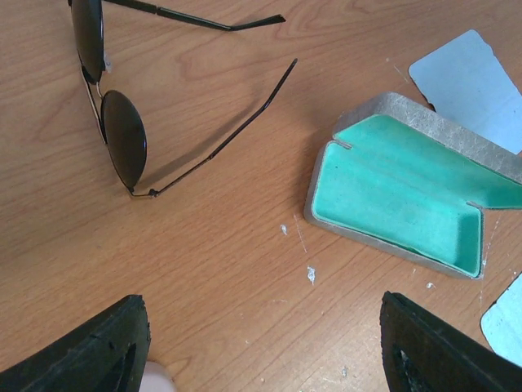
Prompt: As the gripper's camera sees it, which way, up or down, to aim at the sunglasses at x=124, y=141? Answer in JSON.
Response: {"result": "up"}

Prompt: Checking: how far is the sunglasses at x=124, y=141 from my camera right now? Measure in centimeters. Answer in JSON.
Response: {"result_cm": 17.9}

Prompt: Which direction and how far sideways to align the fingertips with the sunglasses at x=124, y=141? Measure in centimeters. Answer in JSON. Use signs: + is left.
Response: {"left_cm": 7.8}

